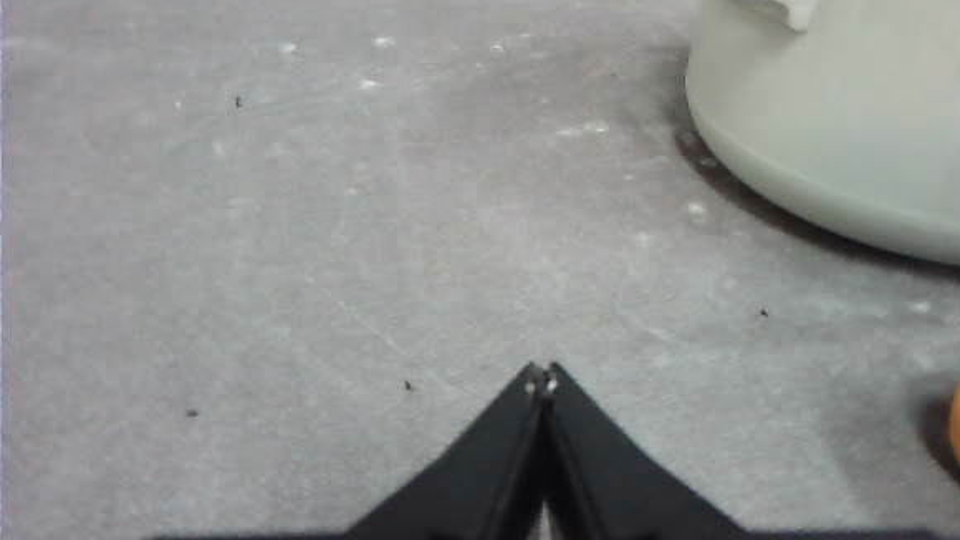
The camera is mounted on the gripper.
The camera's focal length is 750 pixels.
> Placing a thin print of this photo face down on a lightbox and looking down through the paper, which side would the pot at pixel 886,52 appear on: right or left?
Left.
> On which side should I place a label so it stays clear of the pot at pixel 886,52, left or right?
Left.
